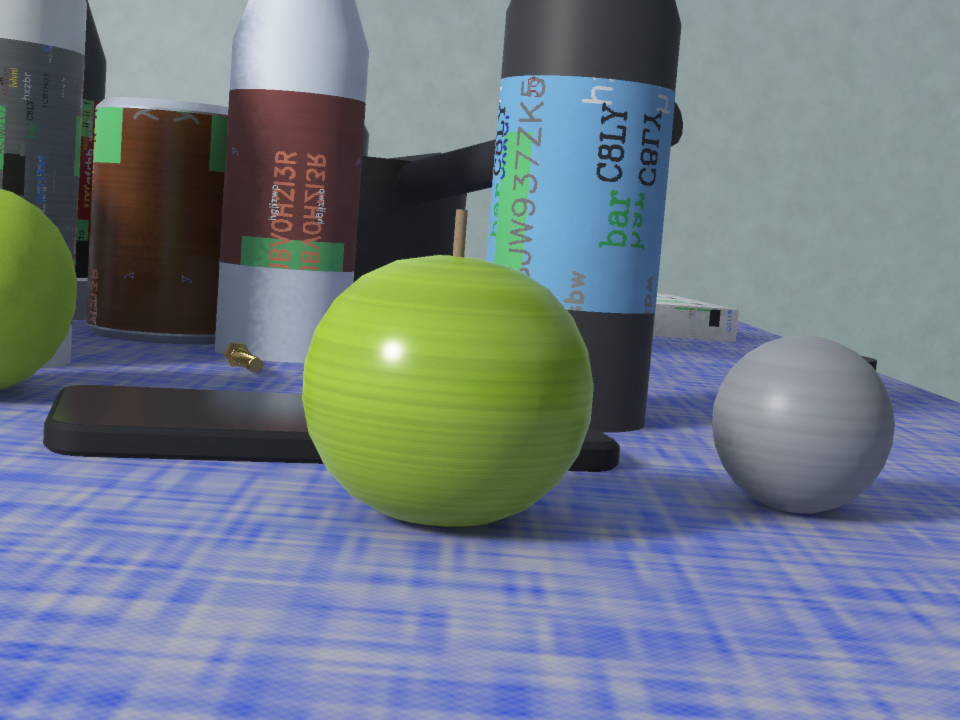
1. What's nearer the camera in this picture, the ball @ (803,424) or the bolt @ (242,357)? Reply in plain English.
The ball is the nearer one.
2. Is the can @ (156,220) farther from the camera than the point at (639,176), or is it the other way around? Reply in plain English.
The can @ (156,220), I'd say.
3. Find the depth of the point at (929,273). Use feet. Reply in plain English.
I'd estimate 13.2 feet.
